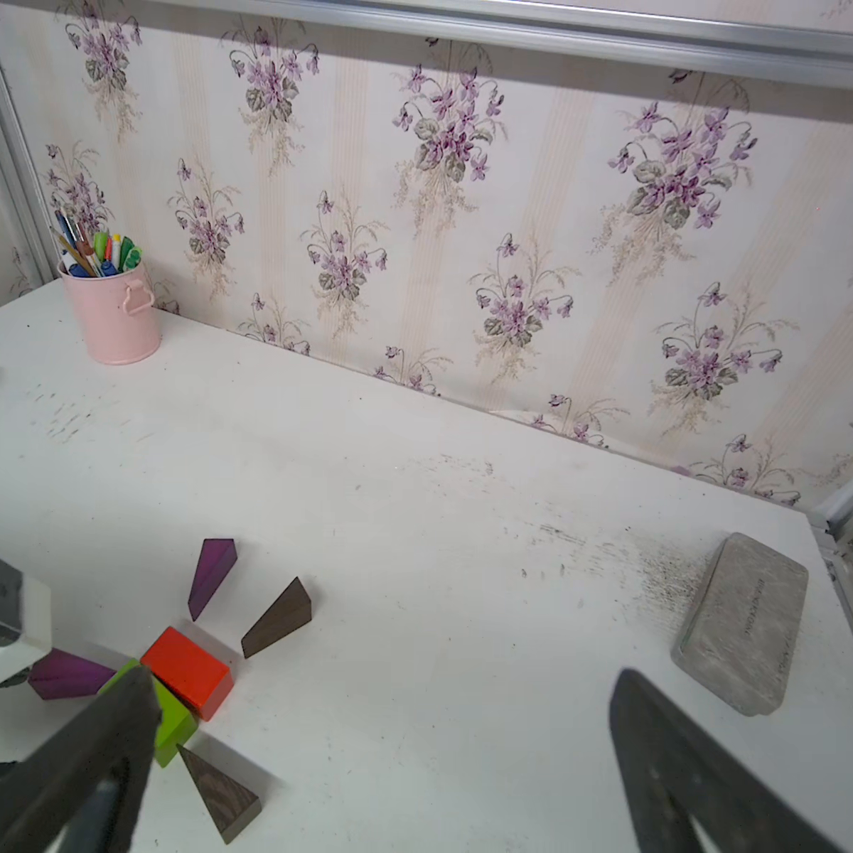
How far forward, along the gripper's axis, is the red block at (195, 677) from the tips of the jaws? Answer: 16.7 cm
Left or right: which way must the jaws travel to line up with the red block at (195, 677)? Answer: left
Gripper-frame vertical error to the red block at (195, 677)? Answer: down: 21.7 cm
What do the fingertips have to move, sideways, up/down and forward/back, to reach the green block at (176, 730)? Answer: left: 13.4 cm, down: 22.7 cm, forward: 13.8 cm
